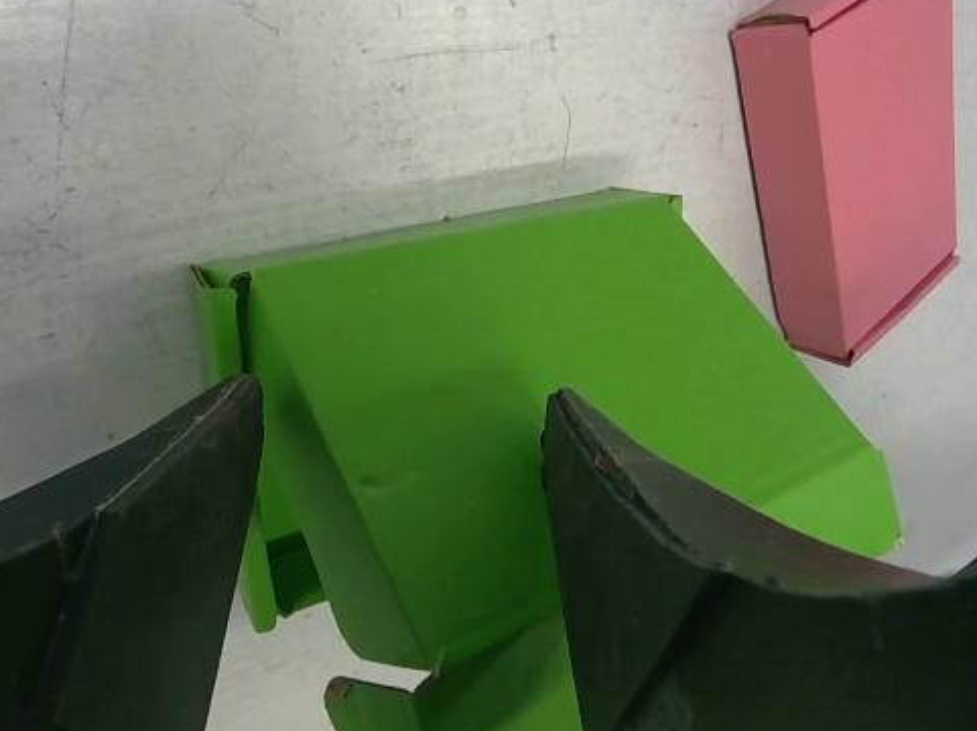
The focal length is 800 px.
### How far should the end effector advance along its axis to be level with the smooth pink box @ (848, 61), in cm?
The smooth pink box @ (848, 61) is 13.6 cm ahead.

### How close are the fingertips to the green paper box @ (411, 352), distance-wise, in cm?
1.1 cm, roughly.

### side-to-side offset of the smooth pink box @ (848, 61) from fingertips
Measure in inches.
About 5.3 in right.

